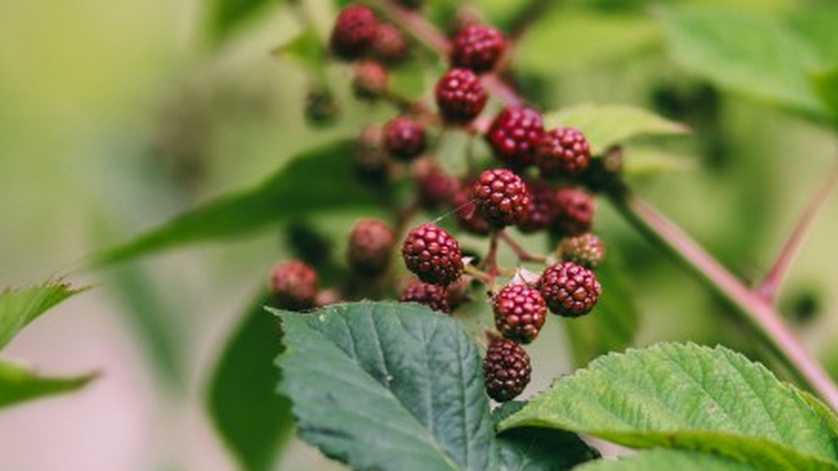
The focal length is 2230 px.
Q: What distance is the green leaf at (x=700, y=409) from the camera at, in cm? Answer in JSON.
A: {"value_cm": 39.1}
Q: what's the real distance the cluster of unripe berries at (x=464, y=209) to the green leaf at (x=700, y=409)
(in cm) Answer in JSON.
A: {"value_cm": 7.4}
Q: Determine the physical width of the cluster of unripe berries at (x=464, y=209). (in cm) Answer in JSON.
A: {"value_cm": 7.0}
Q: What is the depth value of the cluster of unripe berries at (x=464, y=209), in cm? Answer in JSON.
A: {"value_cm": 43.7}
